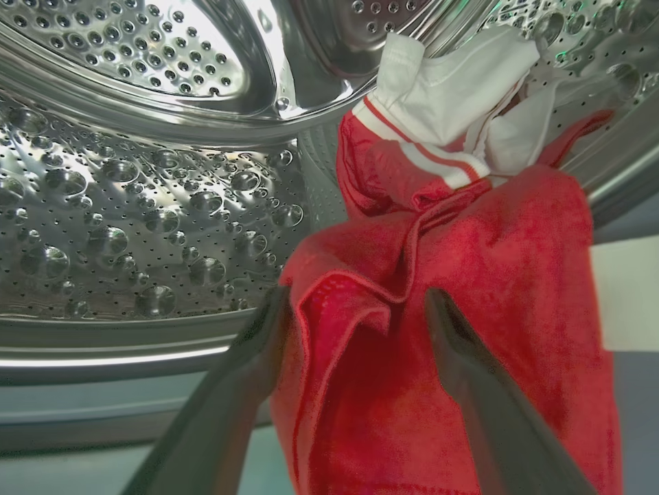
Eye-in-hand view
camera proximity the point at (327, 71) vs the point at (7, 440):
the point at (7, 440)
measured depth of the point at (99, 396):
12 cm
measured distance the point at (327, 71) to the point at (99, 396):
28 cm
estimated 3D distance, the point at (7, 440) to the point at (129, 455):
4 cm
the point at (82, 383) / the point at (9, 435) distance:
2 cm
